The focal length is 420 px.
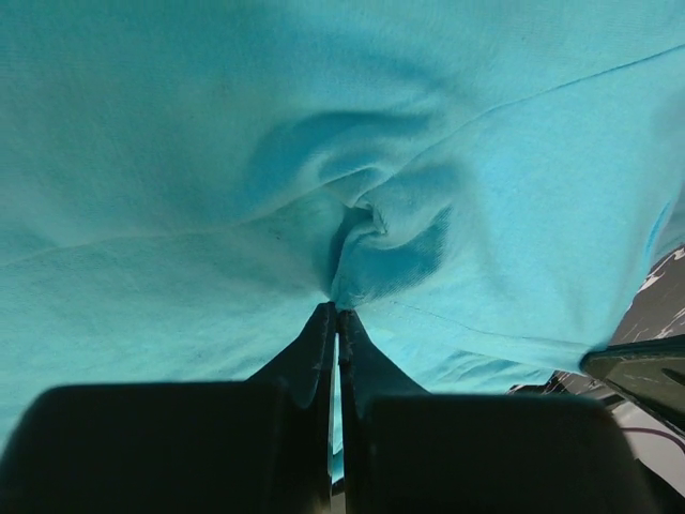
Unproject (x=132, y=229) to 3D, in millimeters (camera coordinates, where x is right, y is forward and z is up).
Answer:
(-54, 105, 8)

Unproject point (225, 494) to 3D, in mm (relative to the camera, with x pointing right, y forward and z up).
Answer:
(-8, 29, -16)

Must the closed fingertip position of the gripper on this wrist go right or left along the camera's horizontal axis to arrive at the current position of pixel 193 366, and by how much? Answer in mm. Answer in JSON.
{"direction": "left", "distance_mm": 55}

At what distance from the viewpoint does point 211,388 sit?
34 mm

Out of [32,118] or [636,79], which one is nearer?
[32,118]

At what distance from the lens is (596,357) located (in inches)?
9.07

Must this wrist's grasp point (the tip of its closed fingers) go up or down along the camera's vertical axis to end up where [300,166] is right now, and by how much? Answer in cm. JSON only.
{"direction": "up", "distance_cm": 4.4}

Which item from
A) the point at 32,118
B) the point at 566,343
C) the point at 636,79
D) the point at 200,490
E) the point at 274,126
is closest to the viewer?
the point at 200,490

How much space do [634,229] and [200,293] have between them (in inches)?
8.18

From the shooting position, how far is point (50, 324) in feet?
0.39

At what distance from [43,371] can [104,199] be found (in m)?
0.07

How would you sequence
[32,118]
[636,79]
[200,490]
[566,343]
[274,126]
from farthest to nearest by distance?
1. [566,343]
2. [636,79]
3. [274,126]
4. [32,118]
5. [200,490]

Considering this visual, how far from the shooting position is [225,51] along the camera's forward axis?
3.34 inches

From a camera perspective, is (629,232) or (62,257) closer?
(62,257)

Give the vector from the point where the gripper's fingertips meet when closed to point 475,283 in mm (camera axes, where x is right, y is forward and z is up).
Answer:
(59, 30, 10)

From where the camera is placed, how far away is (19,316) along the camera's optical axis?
11.3 cm

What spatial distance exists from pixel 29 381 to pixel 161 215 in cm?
7.8

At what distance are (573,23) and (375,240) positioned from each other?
0.272 feet

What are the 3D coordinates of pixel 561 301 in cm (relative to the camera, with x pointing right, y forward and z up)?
(10.9, 20.9, -2.0)

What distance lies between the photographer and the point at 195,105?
90 millimetres

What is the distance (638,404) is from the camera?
0.23 meters

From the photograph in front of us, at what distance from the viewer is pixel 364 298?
0.15 meters

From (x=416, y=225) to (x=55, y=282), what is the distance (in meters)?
0.11

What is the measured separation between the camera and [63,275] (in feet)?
0.36

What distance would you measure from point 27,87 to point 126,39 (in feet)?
0.07

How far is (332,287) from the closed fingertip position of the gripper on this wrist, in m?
0.01

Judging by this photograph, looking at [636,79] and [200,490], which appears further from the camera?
[636,79]
